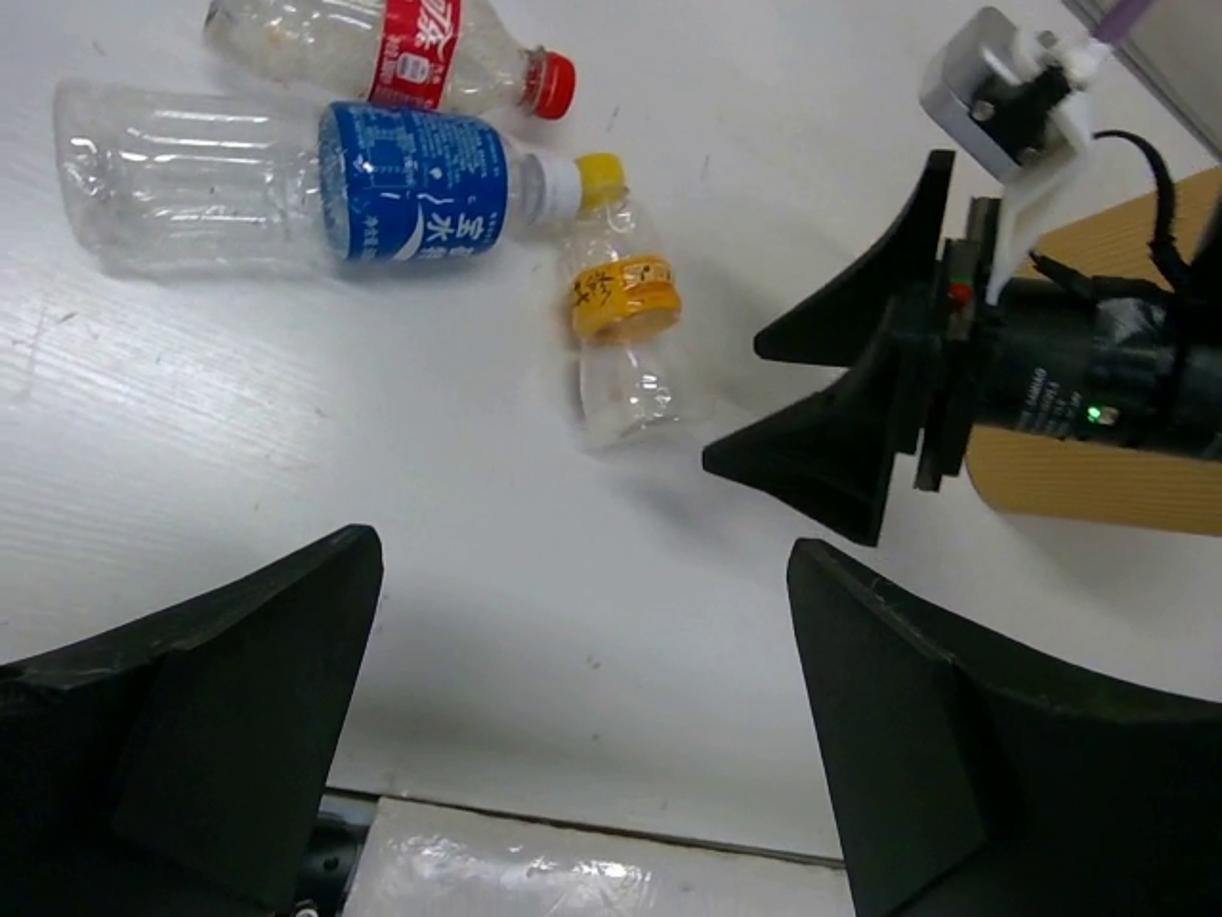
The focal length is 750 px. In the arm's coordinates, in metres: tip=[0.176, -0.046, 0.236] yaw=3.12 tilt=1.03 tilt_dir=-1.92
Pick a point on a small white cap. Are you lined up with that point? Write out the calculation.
Small white cap: pixel (562, 176)
Going straight down, the gripper lands at: (365, 523)
Gap right in the image ≈ 0.075 m
Gap up in the image ≈ 0.165 m
Image right, in the arm's axes = (cos(yaw), sin(yaw)) = (cos(3.12), sin(3.12)) = (-1.000, 0.022)
Image up, in the arm's axes = (-sin(yaw), cos(yaw)) = (-0.022, -1.000)
Move = gap right * image right + gap up * image up = 0.075 * (-1.000, 0.022) + 0.165 * (-0.022, -1.000) = (-0.079, -0.163) m
Target = tip + move = (0.176, -0.046) + (-0.079, -0.163) = (0.097, -0.209) m
Distance to move = sqrt((-0.079)^2 + (-0.163)^2) = 0.181 m
Lined up (within 0.02 m)? 0.181 >= 0.02, so no
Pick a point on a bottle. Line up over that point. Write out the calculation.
Bottle: pixel (443, 56)
Going straight down, the gripper lands at: (365, 523)
Gap right in the image ≈ 0.014 m
Gap up in the image ≈ 0.199 m
Image right, in the arm's axes = (cos(yaw), sin(yaw)) = (cos(3.12), sin(3.12)) = (-1.000, 0.022)
Image up, in the arm's axes = (-sin(yaw), cos(yaw)) = (-0.022, -1.000)
Move = gap right * image right + gap up * image up = 0.014 * (-1.000, 0.022) + 0.199 * (-0.022, -1.000) = (-0.018, -0.199) m
Target = tip + move = (0.176, -0.046) + (-0.018, -0.199) = (0.158, -0.245) m
Distance to move = sqrt((-0.018)^2 + (-0.199)^2) = 0.200 m
Already lined up (within 0.02 m)? 0.200 >= 0.02, so no
